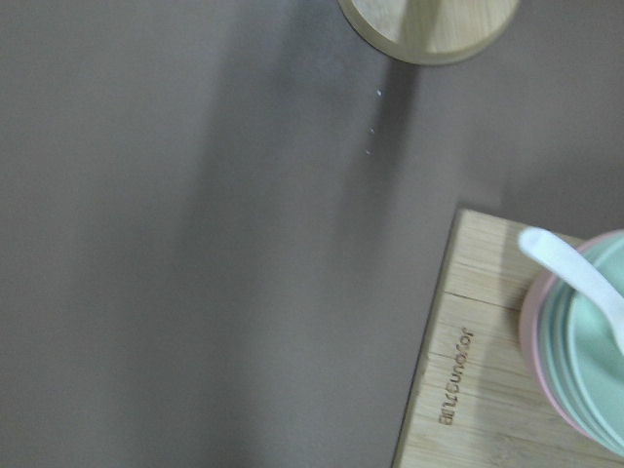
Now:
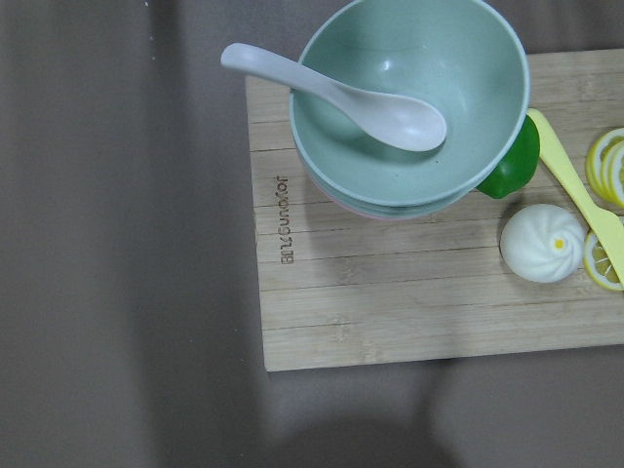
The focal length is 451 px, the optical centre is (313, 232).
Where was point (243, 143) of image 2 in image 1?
[434, 277]
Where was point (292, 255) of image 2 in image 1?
[451, 417]
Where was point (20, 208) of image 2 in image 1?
[175, 266]
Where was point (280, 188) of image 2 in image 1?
[462, 341]
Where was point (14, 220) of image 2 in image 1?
[163, 277]
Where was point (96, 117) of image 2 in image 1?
[289, 195]
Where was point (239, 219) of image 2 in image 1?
[405, 357]
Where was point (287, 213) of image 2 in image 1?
[461, 369]
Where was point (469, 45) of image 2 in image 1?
out of view
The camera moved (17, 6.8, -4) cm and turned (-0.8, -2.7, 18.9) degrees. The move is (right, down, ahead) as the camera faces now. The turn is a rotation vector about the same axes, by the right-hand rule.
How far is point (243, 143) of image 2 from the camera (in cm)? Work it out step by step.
Match in image 1: (434, 277)
Lens distortion: small
With the camera's turn undone = (434, 277) rotated by (0.8, 2.7, -18.9) degrees = (464, 226)
Parallax in x = 464 - 243 = 221 px
Pixels from centre = 464 - 313 = 151 px
Depth = (focal length * move right - pixels from centre * move ahead) / parallax = (451 * 17 - 151 * (-4)) / 221 = (7667 - (-604)) / 221 = 8271 / 221 = 37.4 cm
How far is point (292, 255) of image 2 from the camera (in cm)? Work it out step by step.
Match in image 1: (451, 417)
Lens distortion: small
With the camera's turn undone = (451, 417) rotated by (0.8, 2.7, -18.9) degrees = (526, 354)
Parallax in x = 526 - 292 = 234 px
Pixels from centre = 526 - 313 = 213 px
Depth = (focal length * move right - pixels from centre * move ahead) / parallax = (451 * 17 - 213 * (-4)) / 234 = (7667 - (-852)) / 234 = 8519 / 234 = 36.4 cm
